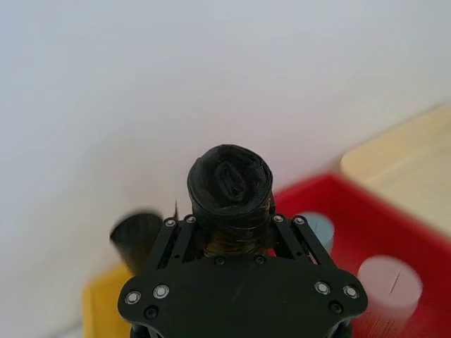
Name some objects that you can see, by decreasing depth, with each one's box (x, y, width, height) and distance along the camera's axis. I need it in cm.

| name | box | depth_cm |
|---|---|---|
| beige tray | [341, 105, 110, 131] | 47.3 |
| red bin | [276, 175, 175, 163] | 37.2 |
| light blue cylindrical container | [302, 212, 33, 42] | 30.4 |
| yellow bin | [82, 265, 50, 73] | 29.2 |
| black cylindrical object | [110, 211, 53, 64] | 22.2 |

